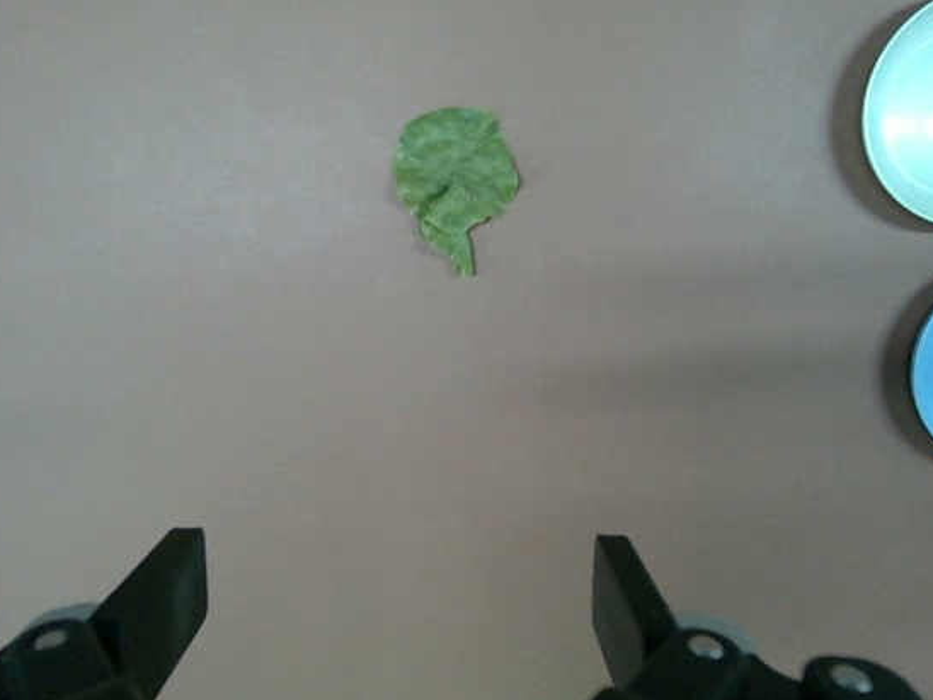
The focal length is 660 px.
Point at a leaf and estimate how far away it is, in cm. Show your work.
Pixel: (455, 169)
Endpoints: (409, 209), (513, 167)
Span in pixels = √((513 − 409)² + (209 − 167)²) = 112 px
Physical span ≈ 9.9 cm
Distance = focal length × physical span ÷ span in pixels = 660 × 9.9 ÷ 112 = 58.3 cm
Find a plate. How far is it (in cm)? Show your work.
Pixel: (923, 96)
Endpoints: (921, 9), (921, 217)
Span in pixels = 217 − 9 = 208 px
Physical span ≈ 17.0 cm
Distance = focal length × physical span ÷ span in pixels = 660 × 17.0 ÷ 208 = 53.9 cm
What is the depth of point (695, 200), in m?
0.59
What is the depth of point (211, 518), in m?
0.65
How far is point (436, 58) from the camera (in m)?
0.58
